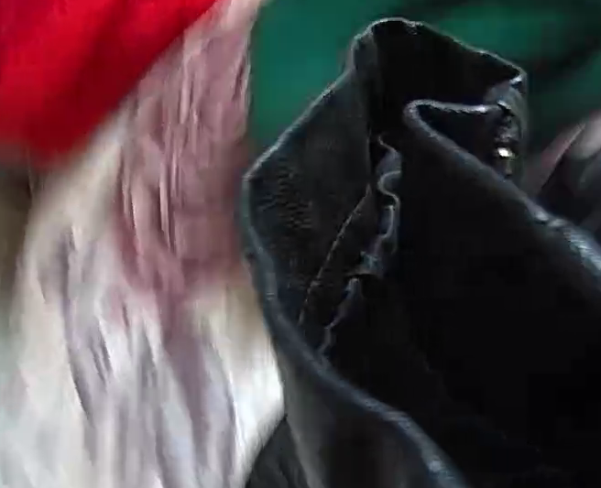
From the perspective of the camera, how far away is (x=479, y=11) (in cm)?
30.3

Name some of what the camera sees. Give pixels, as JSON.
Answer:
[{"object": "red garment", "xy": [86, 13]}]

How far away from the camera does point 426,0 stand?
32.6cm

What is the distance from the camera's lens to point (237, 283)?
0.49m

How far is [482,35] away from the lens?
297 mm

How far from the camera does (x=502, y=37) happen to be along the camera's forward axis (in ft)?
0.95
